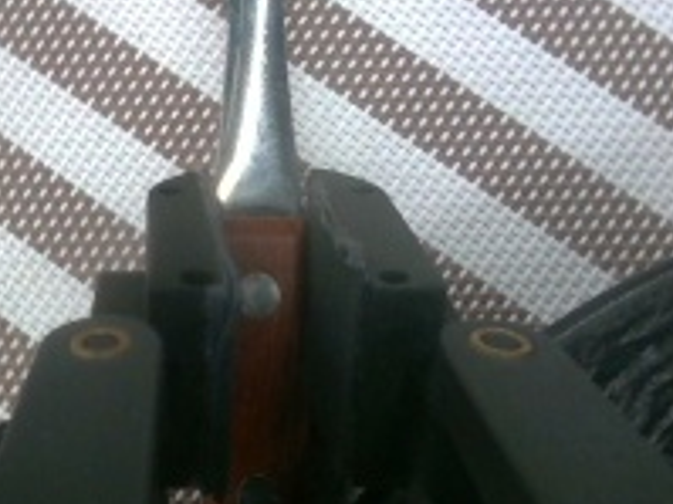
Operator: What's the depth to the spot at pixel <69, 93>? Tell me briefly.
Robot: Close to 4.2 inches.
Operator: What's the z-distance of the fork at <258, 116> from the camera? Tell me briefly.
Robot: Roughly 4.1 inches from the viewpoint.
Operator: What is the depth value of the spot at pixel <113, 1>? Tell me briefly.
Robot: Maybe 4.3 inches.
Operator: Give me the depth of the spot at pixel <579, 268>. Tell me briefly.
Robot: The camera is 4.5 inches from the spot at pixel <579, 268>.
